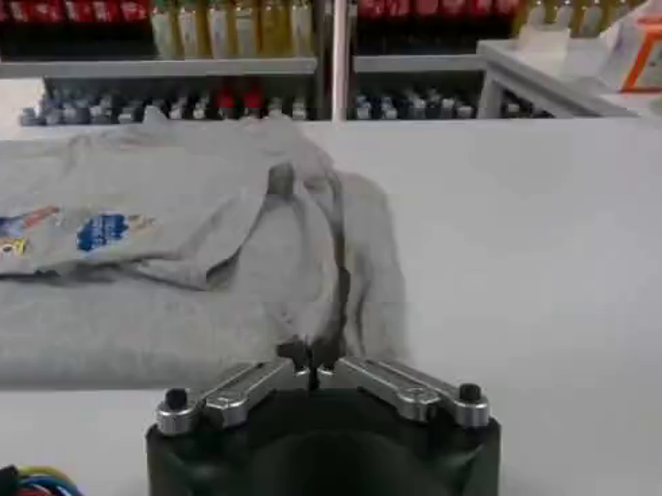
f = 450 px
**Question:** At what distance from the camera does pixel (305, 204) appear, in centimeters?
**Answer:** Close to 34.2 cm.

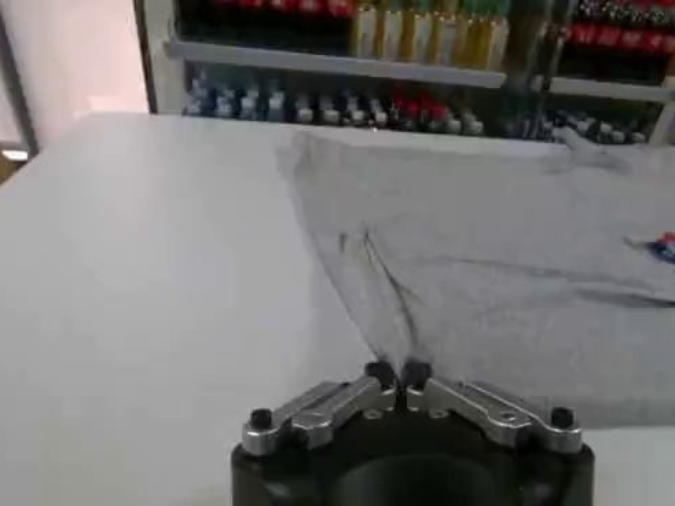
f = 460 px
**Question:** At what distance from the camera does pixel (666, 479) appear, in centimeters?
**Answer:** Close to 18.9 cm.

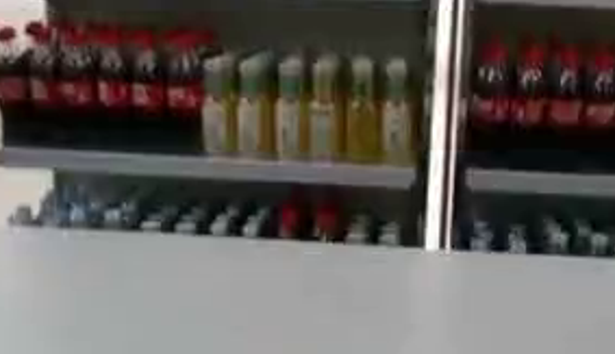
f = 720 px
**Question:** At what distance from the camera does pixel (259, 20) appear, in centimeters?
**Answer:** Close to 175.4 cm.

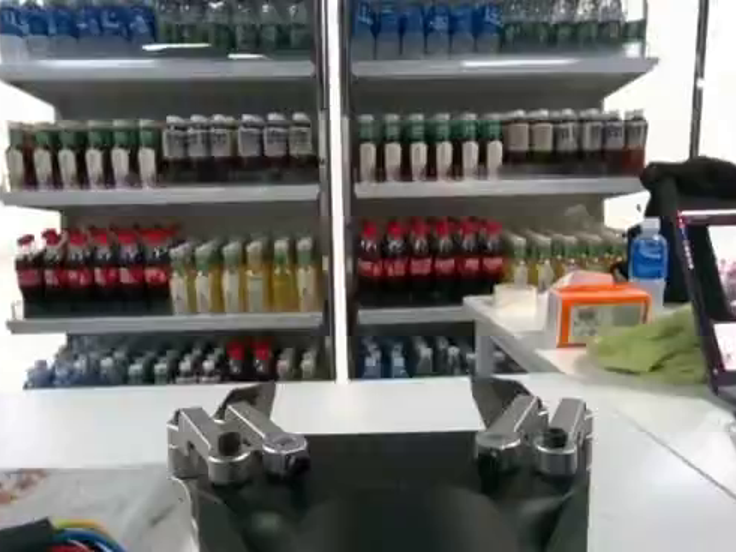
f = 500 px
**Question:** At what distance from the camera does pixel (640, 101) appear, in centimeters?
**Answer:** Close to 185.0 cm.

